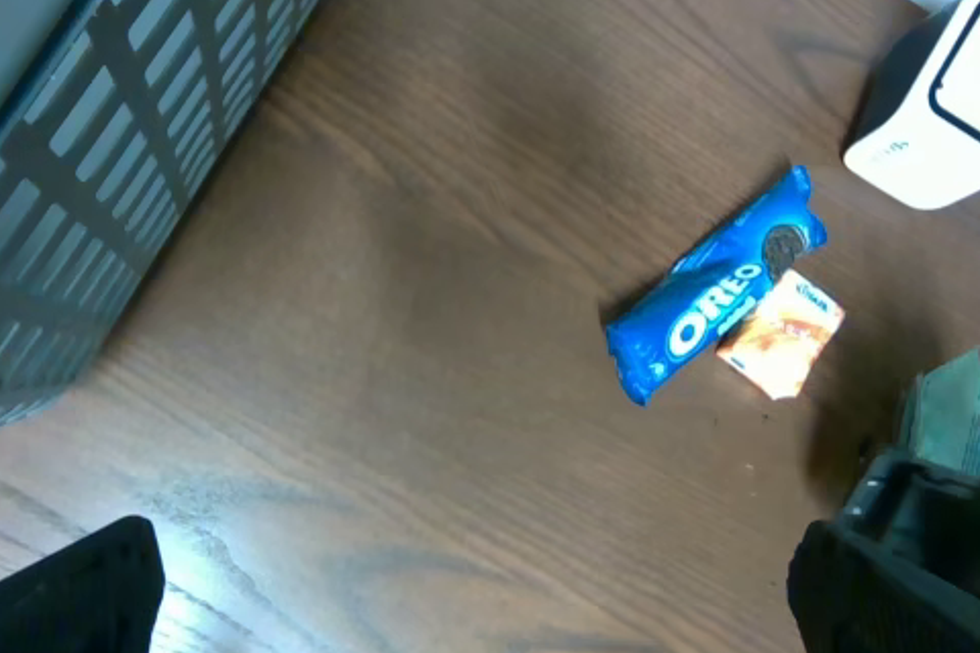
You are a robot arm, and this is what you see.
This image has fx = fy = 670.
Hey, how wide's the blue packet at column 723, row 276?
5.5 centimetres
Say the depth of the blue packet at column 723, row 276.
41.4 centimetres
